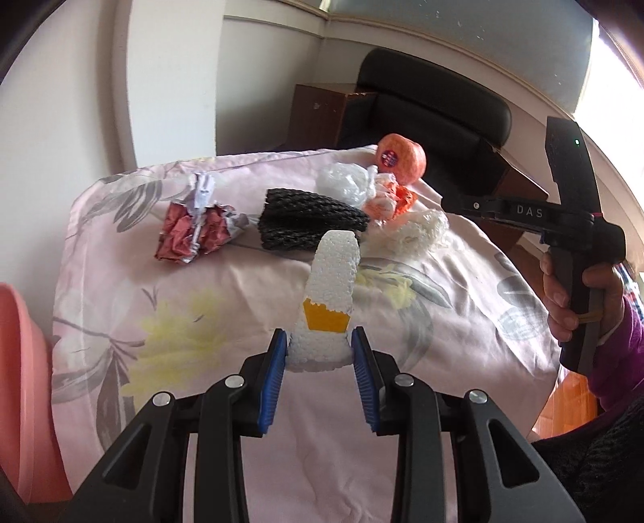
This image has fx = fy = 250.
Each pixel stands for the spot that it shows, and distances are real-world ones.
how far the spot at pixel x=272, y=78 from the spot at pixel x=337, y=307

My estimate is 1306 mm.

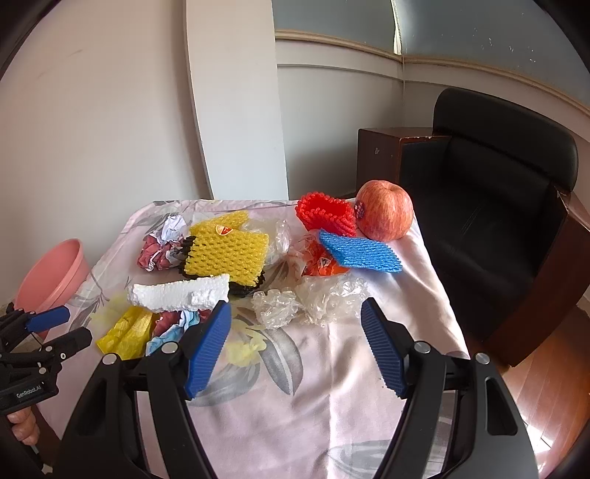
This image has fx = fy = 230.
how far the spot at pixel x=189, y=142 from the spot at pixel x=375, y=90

My estimate is 1053 mm.

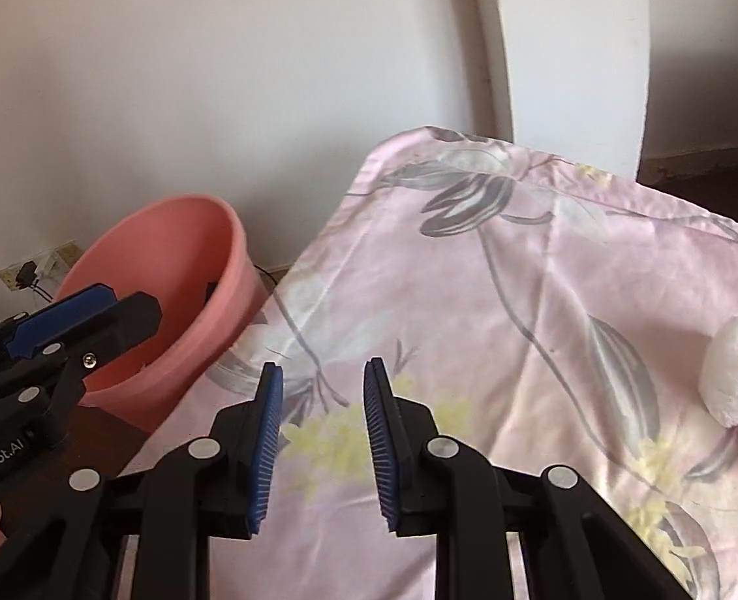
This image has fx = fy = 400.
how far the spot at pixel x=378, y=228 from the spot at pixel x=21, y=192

My estimate is 913 mm.

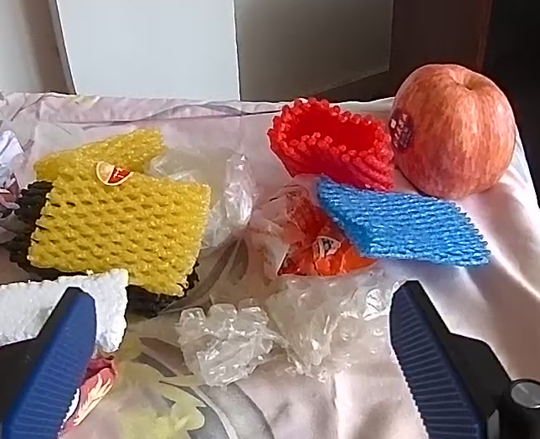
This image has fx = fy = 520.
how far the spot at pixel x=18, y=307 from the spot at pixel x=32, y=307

My estimate is 6 mm.

